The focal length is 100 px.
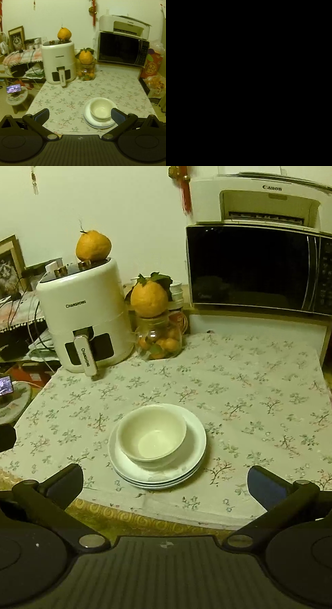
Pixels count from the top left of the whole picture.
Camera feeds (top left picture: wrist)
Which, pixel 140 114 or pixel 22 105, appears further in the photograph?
pixel 22 105

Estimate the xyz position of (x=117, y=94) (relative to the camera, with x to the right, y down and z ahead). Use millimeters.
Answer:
(236, 75, 610)

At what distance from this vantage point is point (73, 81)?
0.713 m

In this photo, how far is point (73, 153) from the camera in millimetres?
43

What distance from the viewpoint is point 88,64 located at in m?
0.659

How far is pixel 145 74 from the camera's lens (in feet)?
3.087

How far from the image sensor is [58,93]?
0.598m

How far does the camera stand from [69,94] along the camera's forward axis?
0.596m

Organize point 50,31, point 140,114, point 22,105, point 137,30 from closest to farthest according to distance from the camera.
point 140,114 < point 137,30 < point 22,105 < point 50,31

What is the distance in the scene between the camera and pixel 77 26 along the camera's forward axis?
35.57 inches

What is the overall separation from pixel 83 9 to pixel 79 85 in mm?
817

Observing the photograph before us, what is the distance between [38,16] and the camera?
84.0cm

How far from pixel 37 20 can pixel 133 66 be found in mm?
1184

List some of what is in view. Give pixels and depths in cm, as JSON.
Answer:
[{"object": "phone", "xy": [13, 88], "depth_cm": 72.5}, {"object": "microwave", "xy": [123, 49], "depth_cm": 68.6}, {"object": "white air fryer", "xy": [58, 61], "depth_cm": 58.1}, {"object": "white bowl", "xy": [100, 108], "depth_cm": 45.5}, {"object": "table", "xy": [125, 87], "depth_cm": 68.1}]

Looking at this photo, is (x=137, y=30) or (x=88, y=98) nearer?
(x=88, y=98)

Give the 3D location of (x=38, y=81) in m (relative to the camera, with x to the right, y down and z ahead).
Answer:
(-0.500, -0.025, 0.981)

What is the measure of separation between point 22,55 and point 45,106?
772 mm

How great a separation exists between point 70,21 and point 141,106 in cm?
103.4
